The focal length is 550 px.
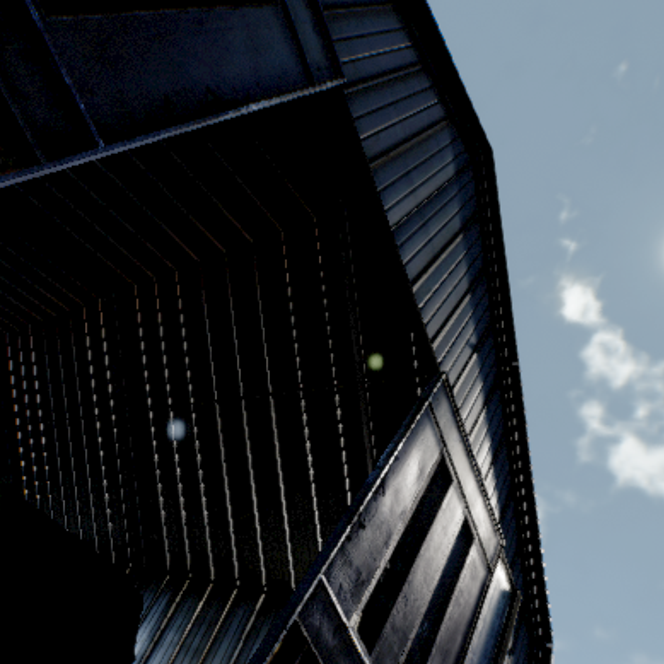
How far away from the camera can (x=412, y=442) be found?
9771 millimetres

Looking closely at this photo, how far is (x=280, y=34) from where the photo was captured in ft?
27.7

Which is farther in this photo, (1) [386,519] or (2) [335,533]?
(1) [386,519]

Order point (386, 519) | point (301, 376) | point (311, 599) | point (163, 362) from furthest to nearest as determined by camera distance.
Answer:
point (163, 362) > point (301, 376) > point (386, 519) > point (311, 599)

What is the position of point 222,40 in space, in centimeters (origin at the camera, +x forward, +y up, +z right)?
(733, 367, -141)

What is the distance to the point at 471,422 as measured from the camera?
1259 cm

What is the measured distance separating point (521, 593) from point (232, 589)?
11.5 metres

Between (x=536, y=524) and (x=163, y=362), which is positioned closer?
(x=536, y=524)

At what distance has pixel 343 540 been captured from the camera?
7.66 metres

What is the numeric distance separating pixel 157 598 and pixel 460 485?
666 inches

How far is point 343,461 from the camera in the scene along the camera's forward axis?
57.6ft

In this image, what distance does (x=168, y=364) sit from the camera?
22.9m

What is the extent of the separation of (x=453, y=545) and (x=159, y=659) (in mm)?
14720

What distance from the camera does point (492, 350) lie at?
14.3 metres

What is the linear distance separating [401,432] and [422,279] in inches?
137

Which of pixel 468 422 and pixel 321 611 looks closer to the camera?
pixel 321 611

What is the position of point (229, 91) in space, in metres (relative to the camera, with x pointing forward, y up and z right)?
(7.27, 3.02, -1.33)

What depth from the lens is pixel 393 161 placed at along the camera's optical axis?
36.9 ft

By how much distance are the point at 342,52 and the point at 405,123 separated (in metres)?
2.29

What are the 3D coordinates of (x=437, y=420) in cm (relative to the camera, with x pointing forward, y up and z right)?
(1063, -177, 203)

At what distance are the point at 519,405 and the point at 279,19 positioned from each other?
10596mm

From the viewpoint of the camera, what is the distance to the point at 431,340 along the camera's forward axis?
11454mm

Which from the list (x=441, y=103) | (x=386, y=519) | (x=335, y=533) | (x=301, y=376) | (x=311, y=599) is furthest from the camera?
(x=301, y=376)
